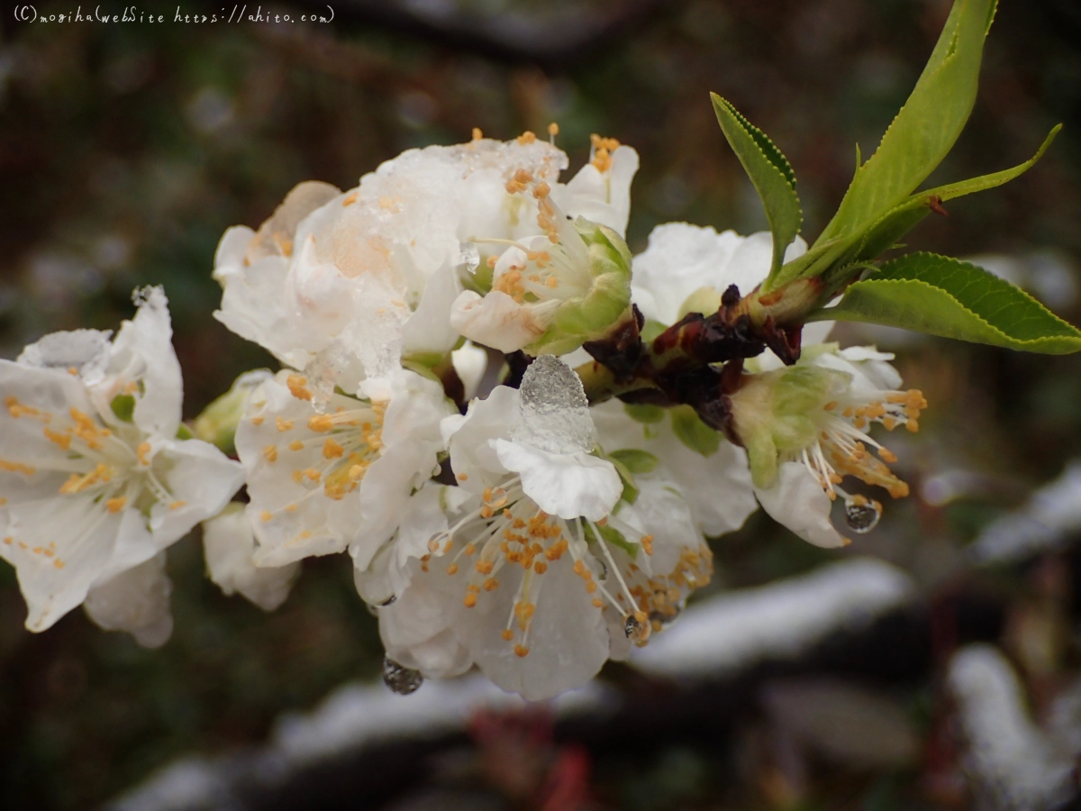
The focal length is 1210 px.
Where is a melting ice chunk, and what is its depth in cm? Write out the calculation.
Location: (553, 409)
Edges: (540, 357), (567, 452)
Size in pixels = sqrt((567 - 540)^2 + (452 - 357)^2) = 99 px
Real size: about 1.2 cm
Distance = focal length * real size / size in pixels = 1210 * 1.2 / 99 = 14.7 cm
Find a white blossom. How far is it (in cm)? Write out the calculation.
Location: (540, 547)
Edges: (442, 674), (595, 431)
Size in pixels = sqrt((595 - 442)^2 + (674 - 431)^2) = 287 px
Real size: about 3.6 cm
Distance = focal length * real size / size in pixels = 1210 * 3.6 / 287 = 15.2 cm
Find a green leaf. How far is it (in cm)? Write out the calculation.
Location: (923, 205)
Edges: (854, 256), (1061, 126)
Size in pixels = sqrt((1061 - 854)^2 + (256 - 126)^2) = 244 px
Real size: about 2.7 cm
Distance = focal length * real size / size in pixels = 1210 * 2.7 / 244 = 13.4 cm
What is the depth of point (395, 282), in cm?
15.4
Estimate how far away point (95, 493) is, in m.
0.172
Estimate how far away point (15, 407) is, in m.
0.162
